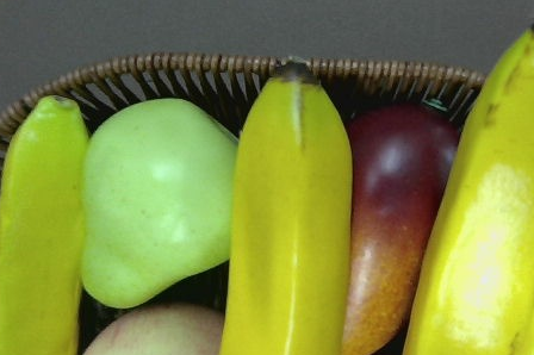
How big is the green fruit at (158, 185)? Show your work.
True size ~ 7.4 cm
Edge pixels: (157, 291), (160, 98)
Apparent size = sqrt((160 - 157)**2 + (291 - 98)**2) = 193 px
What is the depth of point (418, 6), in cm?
25.6
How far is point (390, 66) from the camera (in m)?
0.217
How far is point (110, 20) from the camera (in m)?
0.255
